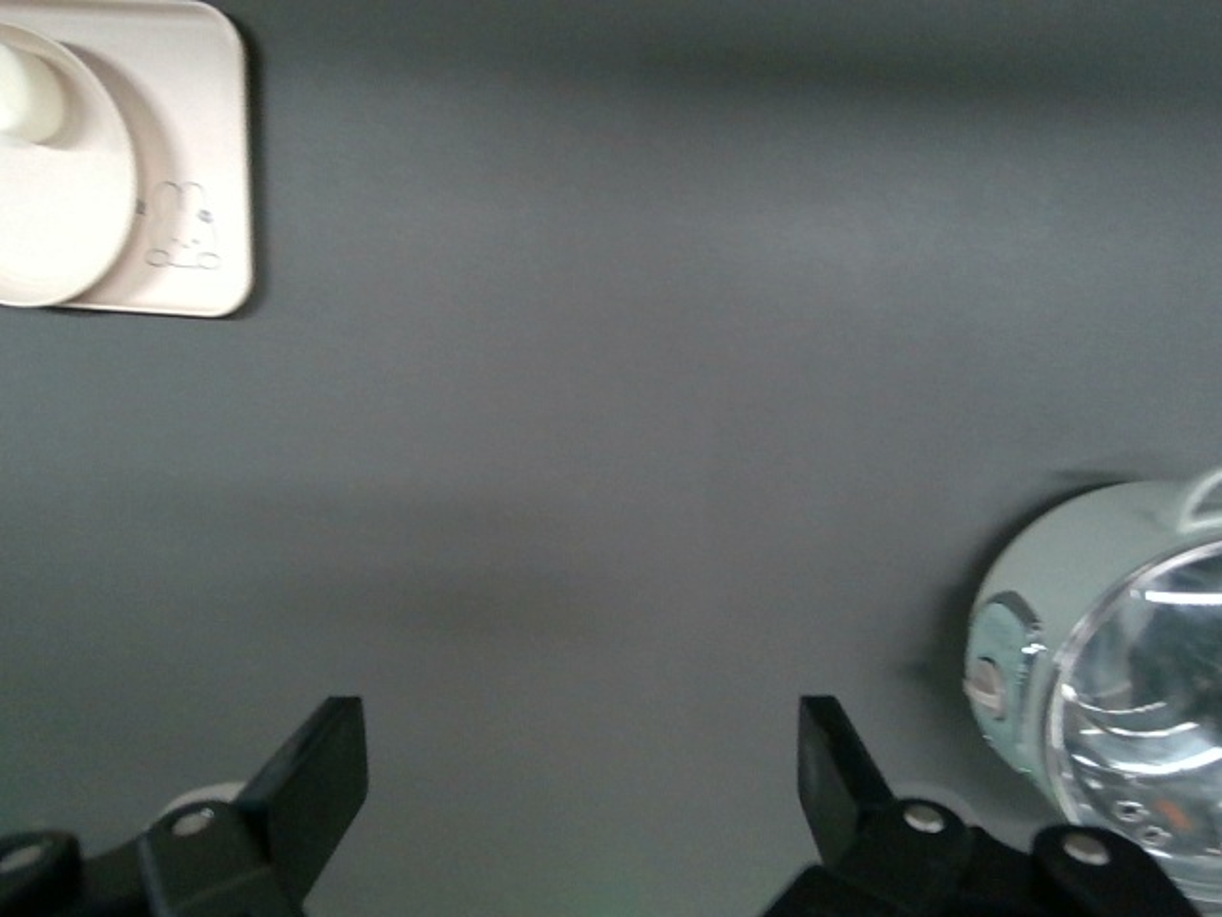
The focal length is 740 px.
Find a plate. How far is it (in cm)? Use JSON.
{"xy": [67, 201], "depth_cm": 56.1}
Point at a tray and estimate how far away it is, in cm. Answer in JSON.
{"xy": [201, 172], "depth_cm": 55.0}
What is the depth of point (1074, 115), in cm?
50.0
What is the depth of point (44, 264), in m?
0.57
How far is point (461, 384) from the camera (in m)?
0.57
